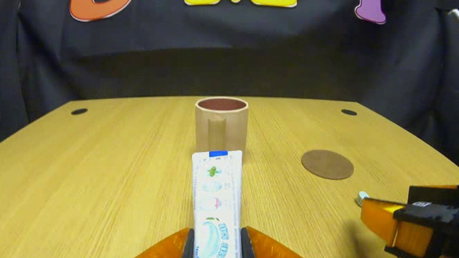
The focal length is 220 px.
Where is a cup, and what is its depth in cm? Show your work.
Location: (219, 130)
Opposite edges: (195, 124), (246, 125)
Apparent size = sqrt((246 - 195)^2 + (125 - 124)^2) = 51 px
Real size: about 6.7 cm
Distance from the camera = focal length * real size / apparent size = 220 * 6.7 / 51 = 28.9 cm
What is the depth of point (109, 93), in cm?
62.3
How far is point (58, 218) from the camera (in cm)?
19.6
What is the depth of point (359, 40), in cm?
52.5
